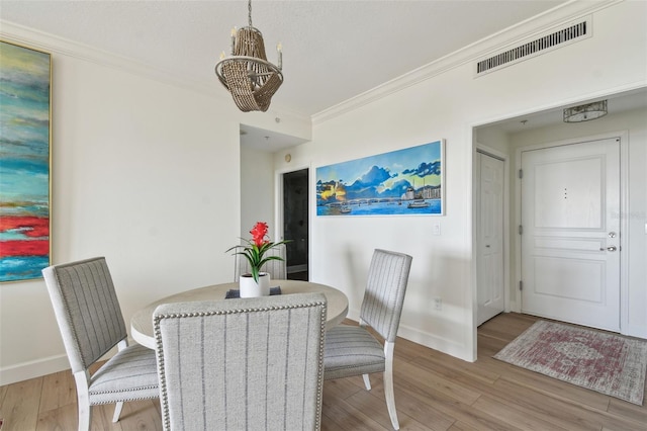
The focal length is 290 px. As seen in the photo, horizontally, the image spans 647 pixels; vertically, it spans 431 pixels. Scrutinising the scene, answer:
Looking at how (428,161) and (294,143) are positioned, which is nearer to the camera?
(428,161)

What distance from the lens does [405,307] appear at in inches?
117

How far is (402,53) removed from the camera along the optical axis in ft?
8.06

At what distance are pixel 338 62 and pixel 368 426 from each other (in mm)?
2765

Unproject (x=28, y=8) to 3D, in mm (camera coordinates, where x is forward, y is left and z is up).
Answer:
(1949, 1993, 1398)

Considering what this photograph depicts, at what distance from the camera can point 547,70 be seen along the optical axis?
2068 mm

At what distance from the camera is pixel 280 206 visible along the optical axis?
462cm

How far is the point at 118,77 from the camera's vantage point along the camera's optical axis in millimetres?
2539

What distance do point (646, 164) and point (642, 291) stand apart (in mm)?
1243

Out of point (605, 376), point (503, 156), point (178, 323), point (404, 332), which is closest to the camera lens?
point (178, 323)

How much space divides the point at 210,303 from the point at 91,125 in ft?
8.13

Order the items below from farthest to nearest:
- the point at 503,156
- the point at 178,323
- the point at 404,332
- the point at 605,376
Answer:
the point at 503,156 > the point at 404,332 > the point at 605,376 > the point at 178,323

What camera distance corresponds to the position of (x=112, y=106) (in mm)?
2518

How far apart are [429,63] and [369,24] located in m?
0.84

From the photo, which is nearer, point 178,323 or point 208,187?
point 178,323

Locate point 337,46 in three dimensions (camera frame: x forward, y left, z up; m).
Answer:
(2.33, -0.11, 1.37)

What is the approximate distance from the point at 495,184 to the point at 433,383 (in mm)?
2441

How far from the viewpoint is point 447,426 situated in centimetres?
169

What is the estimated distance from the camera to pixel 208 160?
305cm

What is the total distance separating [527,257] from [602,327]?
0.94 m

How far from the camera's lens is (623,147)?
2938mm

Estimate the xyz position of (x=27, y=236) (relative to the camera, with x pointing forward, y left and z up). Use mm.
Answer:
(2135, 2190, -154)

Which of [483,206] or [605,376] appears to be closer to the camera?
[605,376]
